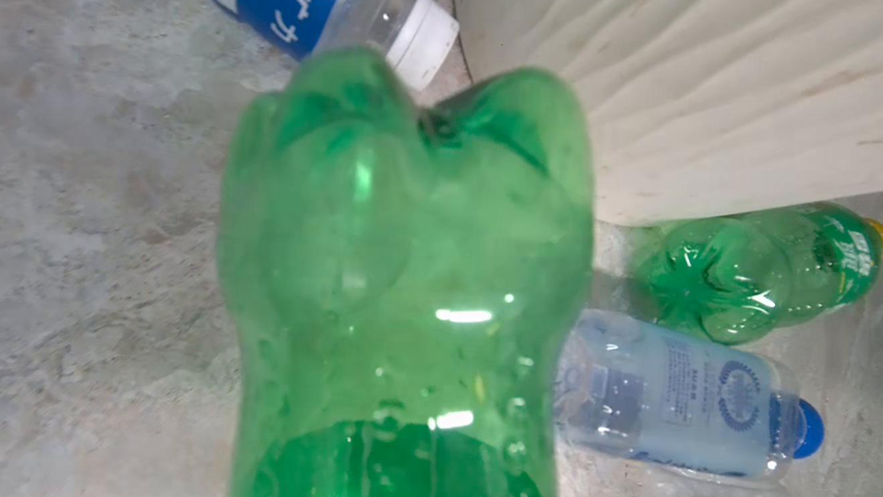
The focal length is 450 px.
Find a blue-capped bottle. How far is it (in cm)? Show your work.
Position in the image: (661, 396)
Opposite edges: (672, 465), (707, 341)
Size in the image = sqrt((707 - 672)^2 + (465 - 341)^2) = 129 px
Real size: about 5.2 cm
Depth = focal length * real size / size in the image = 450 * 5.2 / 129 = 18.1 cm
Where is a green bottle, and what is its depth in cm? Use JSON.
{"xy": [742, 276], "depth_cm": 20.7}
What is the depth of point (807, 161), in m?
0.151
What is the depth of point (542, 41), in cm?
18.1
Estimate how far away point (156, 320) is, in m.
0.178
